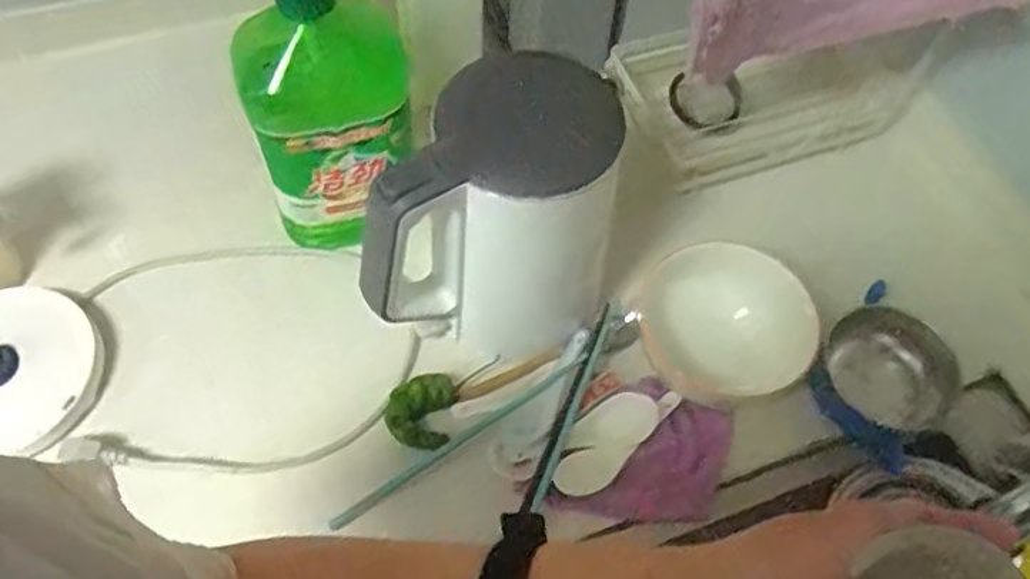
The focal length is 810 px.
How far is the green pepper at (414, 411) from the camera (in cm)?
64.7
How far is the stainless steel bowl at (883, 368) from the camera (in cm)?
66.3
